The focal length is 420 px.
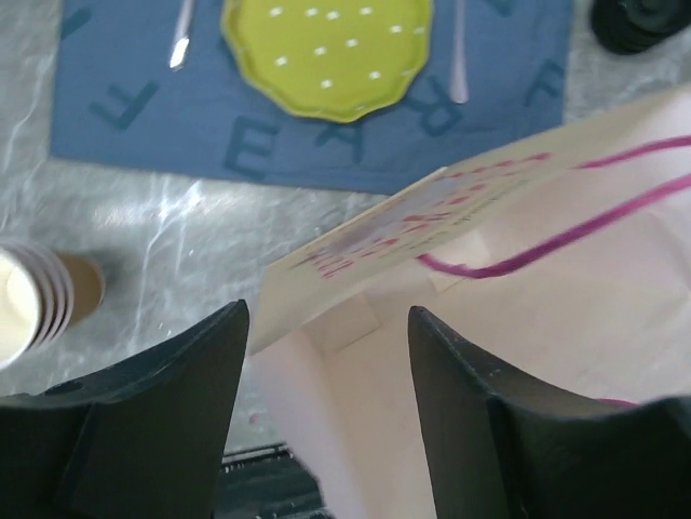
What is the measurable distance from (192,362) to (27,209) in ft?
1.315

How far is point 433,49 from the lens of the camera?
426mm

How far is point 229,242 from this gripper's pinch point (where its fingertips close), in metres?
0.288

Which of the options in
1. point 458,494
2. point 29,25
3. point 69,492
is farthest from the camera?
point 29,25

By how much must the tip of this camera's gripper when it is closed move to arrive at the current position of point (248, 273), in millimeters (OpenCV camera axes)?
(-88, -7, 269)

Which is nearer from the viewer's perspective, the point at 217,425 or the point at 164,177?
the point at 217,425

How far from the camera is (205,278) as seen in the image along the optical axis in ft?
1.357

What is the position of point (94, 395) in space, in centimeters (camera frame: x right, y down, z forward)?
(-4.2, 2.2, 7.0)

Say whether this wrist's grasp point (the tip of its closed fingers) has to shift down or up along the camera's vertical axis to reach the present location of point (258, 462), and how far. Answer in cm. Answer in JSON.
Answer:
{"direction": "down", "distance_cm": 18.5}

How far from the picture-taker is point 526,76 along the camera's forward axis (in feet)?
1.445

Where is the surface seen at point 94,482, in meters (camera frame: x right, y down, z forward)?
(-0.037, 0.033, 0.062)

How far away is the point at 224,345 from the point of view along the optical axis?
4.74 inches

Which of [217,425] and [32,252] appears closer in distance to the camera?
[217,425]

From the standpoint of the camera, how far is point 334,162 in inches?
16.52

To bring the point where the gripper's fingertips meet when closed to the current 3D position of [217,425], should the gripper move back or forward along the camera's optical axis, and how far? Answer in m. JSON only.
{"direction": "back", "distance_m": 0.034}

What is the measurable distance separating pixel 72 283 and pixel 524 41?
0.483 m

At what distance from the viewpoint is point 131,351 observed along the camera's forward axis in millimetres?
408

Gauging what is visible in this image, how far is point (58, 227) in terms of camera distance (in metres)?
0.395

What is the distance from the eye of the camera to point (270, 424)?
16.85 inches

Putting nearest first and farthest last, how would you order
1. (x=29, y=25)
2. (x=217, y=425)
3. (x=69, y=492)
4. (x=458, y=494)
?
(x=69, y=492) < (x=458, y=494) < (x=217, y=425) < (x=29, y=25)

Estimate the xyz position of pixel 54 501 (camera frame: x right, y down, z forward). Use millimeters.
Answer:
(-39, 32, 57)

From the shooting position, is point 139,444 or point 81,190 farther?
point 81,190

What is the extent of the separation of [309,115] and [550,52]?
0.268 meters

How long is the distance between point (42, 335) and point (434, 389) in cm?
29.3

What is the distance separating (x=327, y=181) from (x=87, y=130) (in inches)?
8.94

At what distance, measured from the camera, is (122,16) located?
0.387m

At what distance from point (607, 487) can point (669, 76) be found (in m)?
0.587
